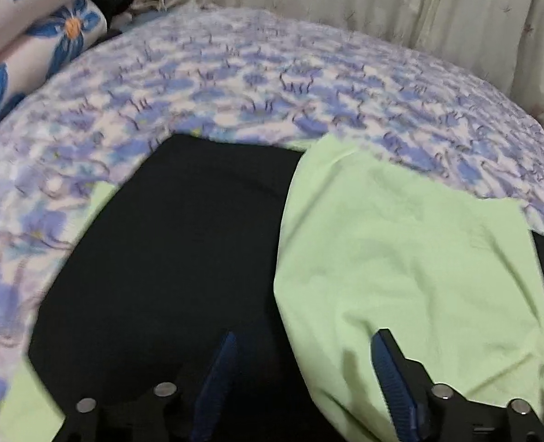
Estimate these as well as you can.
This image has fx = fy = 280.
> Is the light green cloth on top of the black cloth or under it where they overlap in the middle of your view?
top
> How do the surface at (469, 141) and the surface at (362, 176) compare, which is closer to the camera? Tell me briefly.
Should be the surface at (362, 176).
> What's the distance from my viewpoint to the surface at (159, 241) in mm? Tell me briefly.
177 mm from the camera.
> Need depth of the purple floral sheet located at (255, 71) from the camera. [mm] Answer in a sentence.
Its depth is about 428 mm.
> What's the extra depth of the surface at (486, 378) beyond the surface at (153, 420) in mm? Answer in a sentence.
The surface at (486, 378) is farther by 63 mm.
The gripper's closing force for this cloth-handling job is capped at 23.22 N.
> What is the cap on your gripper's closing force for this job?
23.22 N
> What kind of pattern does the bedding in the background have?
It has a floral pattern of flowers and leaves.
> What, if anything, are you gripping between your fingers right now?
Nothing can be seen held between my fingers.
